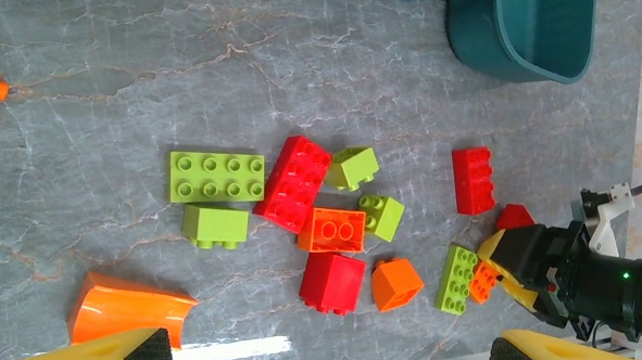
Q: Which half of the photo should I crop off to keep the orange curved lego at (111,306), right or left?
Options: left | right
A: right
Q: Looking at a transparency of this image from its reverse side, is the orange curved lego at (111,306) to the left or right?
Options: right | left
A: right
